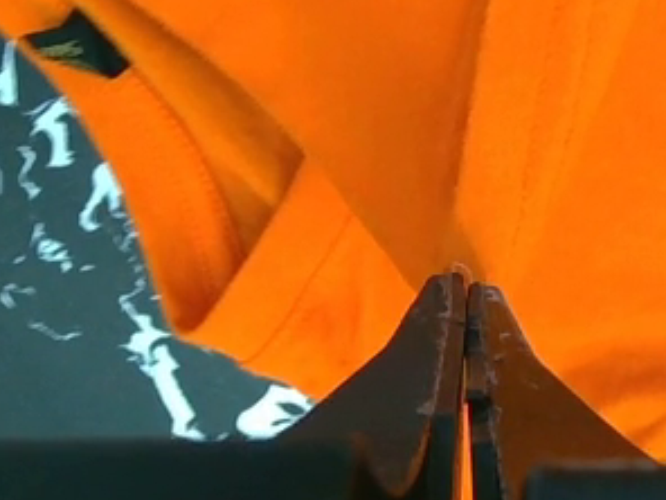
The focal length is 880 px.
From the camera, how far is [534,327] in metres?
0.232

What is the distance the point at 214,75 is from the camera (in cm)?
21.4

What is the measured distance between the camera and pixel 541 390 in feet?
0.304

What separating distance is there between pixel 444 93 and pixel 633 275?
7.1cm

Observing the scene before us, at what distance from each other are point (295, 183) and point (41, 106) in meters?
0.068

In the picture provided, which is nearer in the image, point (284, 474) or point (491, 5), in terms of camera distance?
point (284, 474)

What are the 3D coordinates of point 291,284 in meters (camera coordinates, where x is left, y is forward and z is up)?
(0.010, 0.224, -0.008)

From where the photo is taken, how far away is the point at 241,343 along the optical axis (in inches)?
8.91

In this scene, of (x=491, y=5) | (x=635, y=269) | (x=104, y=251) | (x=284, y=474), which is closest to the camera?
(x=284, y=474)

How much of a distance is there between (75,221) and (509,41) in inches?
4.82

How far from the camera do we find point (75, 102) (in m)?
0.225

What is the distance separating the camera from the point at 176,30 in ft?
0.676

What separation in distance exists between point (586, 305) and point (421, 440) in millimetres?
160

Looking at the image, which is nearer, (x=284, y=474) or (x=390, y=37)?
(x=284, y=474)

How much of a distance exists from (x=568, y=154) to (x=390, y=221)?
0.047 m

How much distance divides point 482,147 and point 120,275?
0.347 feet

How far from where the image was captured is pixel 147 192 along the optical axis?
227mm

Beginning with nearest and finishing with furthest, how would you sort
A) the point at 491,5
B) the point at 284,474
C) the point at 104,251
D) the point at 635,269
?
the point at 284,474
the point at 491,5
the point at 635,269
the point at 104,251

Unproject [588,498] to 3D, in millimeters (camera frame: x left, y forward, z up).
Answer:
(-10, 32, -9)

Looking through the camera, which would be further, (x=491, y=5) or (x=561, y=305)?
(x=561, y=305)

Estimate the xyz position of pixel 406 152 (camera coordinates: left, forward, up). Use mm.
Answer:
(-18, 210, 24)

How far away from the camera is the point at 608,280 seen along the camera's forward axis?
0.226 meters

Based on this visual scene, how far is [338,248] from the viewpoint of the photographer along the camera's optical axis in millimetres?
223
